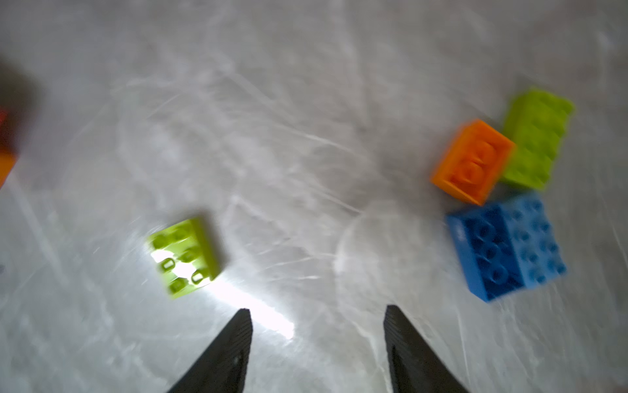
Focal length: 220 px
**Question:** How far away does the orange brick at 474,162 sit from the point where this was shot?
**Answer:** 16.1 centimetres

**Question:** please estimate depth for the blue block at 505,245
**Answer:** 16.7 centimetres

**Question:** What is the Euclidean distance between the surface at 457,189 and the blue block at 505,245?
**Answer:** 5.7 centimetres

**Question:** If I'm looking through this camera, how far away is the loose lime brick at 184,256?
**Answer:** 16.0 centimetres

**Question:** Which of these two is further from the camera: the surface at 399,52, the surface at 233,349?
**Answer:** the surface at 399,52

